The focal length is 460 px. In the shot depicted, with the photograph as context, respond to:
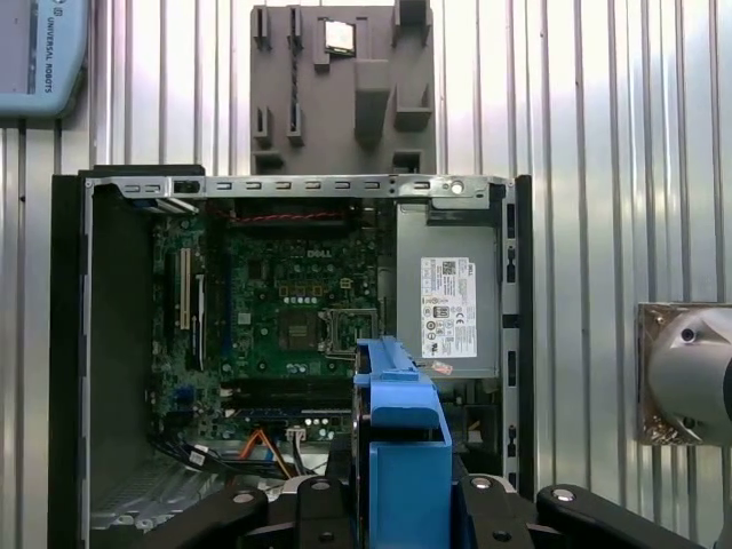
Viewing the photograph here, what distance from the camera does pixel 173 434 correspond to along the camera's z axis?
0.44 metres

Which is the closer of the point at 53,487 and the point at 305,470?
the point at 53,487

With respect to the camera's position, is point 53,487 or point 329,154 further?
point 329,154

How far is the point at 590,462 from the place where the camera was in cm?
51.2

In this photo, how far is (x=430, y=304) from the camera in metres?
0.35

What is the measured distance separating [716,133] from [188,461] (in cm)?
68.0

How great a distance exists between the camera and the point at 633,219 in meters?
0.52

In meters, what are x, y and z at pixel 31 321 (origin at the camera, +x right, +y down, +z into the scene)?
(-0.374, 0.048, 0.506)

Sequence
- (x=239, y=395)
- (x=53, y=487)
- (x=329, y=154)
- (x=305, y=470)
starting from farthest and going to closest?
(x=329, y=154) → (x=239, y=395) → (x=305, y=470) → (x=53, y=487)

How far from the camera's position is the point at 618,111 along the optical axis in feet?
1.72

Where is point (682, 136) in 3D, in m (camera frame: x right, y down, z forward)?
(0.373, -0.167, 0.525)

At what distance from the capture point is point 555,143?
0.52m

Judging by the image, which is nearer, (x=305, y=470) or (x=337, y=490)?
(x=337, y=490)

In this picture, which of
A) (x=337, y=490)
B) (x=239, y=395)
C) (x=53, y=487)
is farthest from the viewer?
(x=239, y=395)

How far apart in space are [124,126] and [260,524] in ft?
1.75

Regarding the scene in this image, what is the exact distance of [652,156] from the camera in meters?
0.52

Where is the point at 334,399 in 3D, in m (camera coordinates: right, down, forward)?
(-0.030, 0.127, 0.482)

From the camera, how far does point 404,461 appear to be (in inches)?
4.53

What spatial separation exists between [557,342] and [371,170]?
28.7cm

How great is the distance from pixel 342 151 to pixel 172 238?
0.21 metres

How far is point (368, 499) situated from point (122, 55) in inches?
22.90

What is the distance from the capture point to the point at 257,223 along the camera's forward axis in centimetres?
35.1

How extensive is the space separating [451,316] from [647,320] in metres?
0.30
